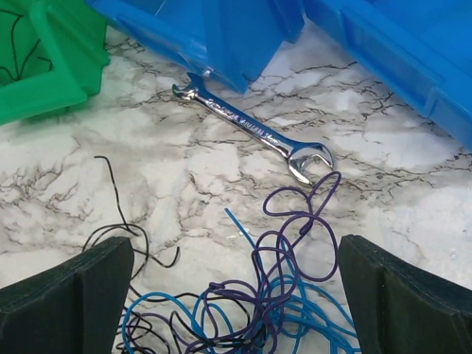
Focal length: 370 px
| the green bin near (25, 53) lateral side vs the fingertips | Left. |
| fingers to the wrench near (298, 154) forward along the approach axis | 100 mm. |
| the green bin offset from the jaw tips along pointing direction | 280 mm. |
| hand lateral shift for the wrench | 40 mm to the right. |
